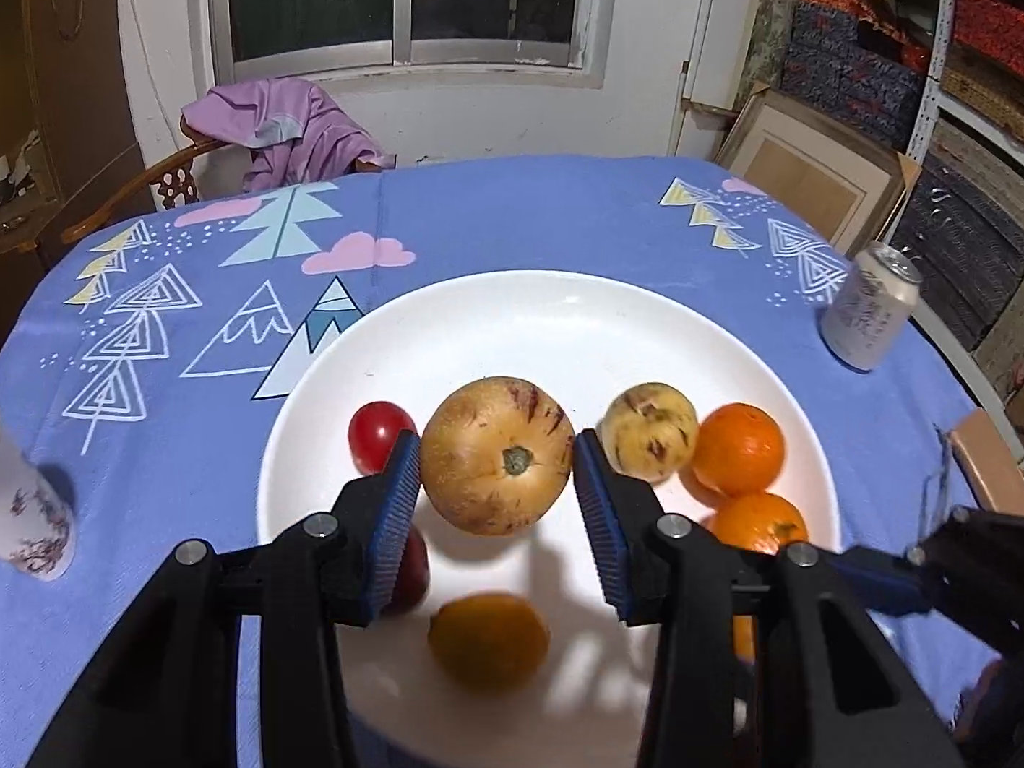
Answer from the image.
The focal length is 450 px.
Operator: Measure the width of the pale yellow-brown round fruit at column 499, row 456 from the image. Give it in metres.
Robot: 0.040m.
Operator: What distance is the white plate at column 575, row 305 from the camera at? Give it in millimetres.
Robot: 260mm.
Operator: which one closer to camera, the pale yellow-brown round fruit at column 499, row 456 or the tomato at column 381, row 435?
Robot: The pale yellow-brown round fruit.
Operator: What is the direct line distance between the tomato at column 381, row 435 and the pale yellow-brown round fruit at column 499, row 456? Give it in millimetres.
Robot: 83mm.
